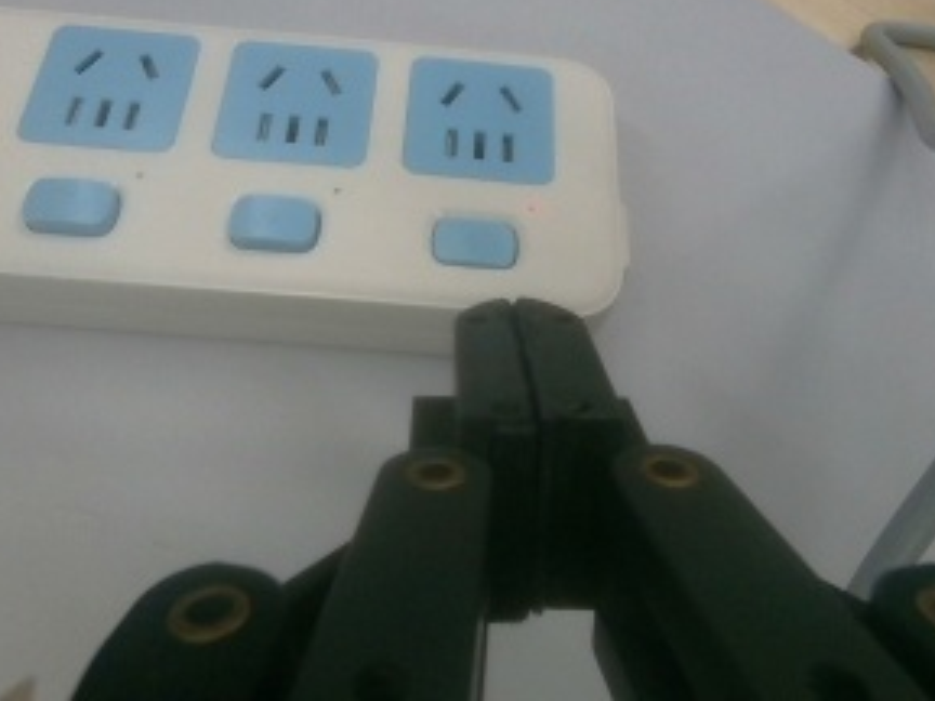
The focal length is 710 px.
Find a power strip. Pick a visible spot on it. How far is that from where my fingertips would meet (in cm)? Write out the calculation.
Where the fingertips would meet: at (506, 352), depth ≈ 11.2 cm
Power strip: at (115, 173), depth ≈ 15.0 cm
Forward = object depth - fingertip depth = 15.0 - 11.2 = 3.8 cm
Right of the fingertips ≈ -8.0 cm
Down from the fingertips ≈ -3.6 cm
Total distance = sqrt(forward^2 + right^2 + down^2) = sqrt(3.8^2 + (-8.0)^2 + (-3.6)^2) = 9.6 cm
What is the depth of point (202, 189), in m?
0.150
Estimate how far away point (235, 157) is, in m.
0.154
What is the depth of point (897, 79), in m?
0.217
